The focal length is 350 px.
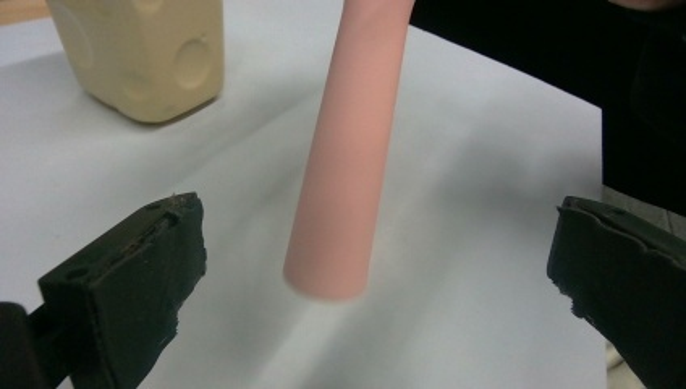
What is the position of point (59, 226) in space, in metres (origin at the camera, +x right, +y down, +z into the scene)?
(-0.150, 0.016, 0.183)

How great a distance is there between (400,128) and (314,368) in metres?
0.214

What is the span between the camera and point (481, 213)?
0.259 m

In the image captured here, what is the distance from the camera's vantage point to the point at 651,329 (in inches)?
2.52

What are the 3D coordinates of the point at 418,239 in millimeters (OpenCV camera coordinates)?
(49, 29, 229)

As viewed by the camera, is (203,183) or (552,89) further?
(552,89)

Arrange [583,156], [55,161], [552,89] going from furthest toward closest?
[552,89]
[583,156]
[55,161]

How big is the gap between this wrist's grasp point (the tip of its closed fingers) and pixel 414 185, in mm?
158

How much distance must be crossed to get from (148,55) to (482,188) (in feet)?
0.820

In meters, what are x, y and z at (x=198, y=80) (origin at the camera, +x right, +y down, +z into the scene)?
(-0.103, -0.082, 0.249)

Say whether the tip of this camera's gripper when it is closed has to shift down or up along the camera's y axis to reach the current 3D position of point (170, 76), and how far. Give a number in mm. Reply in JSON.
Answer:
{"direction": "up", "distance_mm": 84}

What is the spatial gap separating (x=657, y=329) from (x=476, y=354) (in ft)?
0.444

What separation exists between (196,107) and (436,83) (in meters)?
0.251

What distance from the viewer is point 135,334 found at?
6.4 cm

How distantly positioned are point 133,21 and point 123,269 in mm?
186

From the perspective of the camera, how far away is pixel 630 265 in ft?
0.219

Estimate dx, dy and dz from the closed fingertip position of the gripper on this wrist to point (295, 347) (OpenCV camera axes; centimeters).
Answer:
(-3.2, 6.5, 5.3)

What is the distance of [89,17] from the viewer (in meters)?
0.196

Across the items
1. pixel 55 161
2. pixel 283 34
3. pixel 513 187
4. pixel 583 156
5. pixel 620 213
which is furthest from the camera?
pixel 283 34

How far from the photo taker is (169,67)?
0.222 m

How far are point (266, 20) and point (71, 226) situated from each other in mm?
319

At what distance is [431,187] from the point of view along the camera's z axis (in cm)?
26.7

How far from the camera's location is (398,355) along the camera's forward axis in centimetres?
17.5

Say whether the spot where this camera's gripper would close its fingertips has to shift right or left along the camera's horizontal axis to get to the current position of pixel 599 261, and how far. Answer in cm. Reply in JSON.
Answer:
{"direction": "right", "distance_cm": 4.4}

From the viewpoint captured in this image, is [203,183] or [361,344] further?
[203,183]

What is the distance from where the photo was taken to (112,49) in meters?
0.205

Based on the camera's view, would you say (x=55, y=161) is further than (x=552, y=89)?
No
